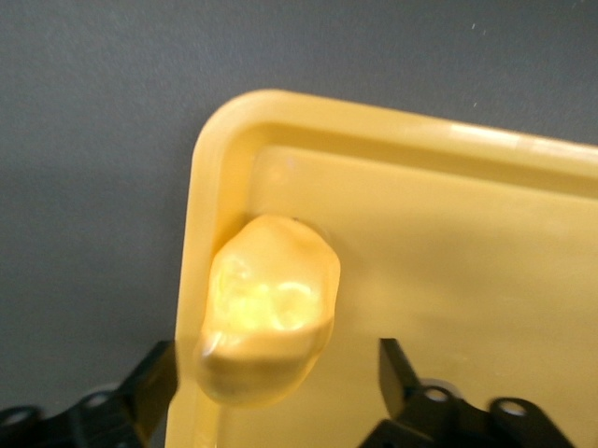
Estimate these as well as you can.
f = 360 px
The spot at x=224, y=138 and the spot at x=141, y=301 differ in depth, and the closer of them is the spot at x=224, y=138.
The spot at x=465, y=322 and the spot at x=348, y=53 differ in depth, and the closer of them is the spot at x=348, y=53.
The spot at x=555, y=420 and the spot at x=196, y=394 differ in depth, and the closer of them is the spot at x=196, y=394.
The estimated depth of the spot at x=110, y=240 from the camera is 20 cm.
